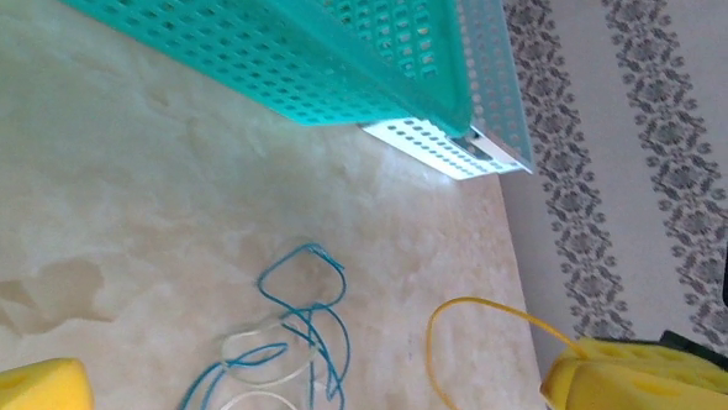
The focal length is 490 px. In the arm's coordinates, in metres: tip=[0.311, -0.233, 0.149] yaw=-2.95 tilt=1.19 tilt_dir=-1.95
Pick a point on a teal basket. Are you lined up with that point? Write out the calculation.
Teal basket: at (315, 10)
Where the gripper would land, going straight down: (20, 404)
Gap right in the image ≈ 0.023 m
Gap up in the image ≈ 0.133 m
Image right, in the arm's axes = (cos(yaw), sin(yaw)) = (cos(-2.95), sin(-2.95)) = (-0.982, -0.190)
Image up, in the arm's axes = (-sin(yaw), cos(yaw)) = (0.190, -0.982)
Move = gap right · image right + gap up · image up = 0.023 · (-0.982, -0.190) + 0.133 · (0.190, -0.982) = (0.003, -0.135) m
New position = tip + move = (0.311, -0.233) + (0.003, -0.135) = (0.314, -0.368) m
Distance to move = √(0.003² + (-0.135)²) = 0.135 m
Lined up (within 0.02 m)? 0.135 ≥ 0.02, so no
